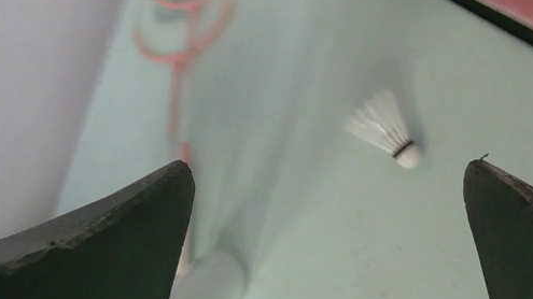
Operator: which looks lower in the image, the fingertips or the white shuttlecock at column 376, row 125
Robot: In the image, the fingertips appear lower than the white shuttlecock at column 376, row 125.
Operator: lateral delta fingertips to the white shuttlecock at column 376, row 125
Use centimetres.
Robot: 5.4 cm right to line up with the white shuttlecock at column 376, row 125.
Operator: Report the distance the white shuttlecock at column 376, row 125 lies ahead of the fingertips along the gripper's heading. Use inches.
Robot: Still 9.2 in.
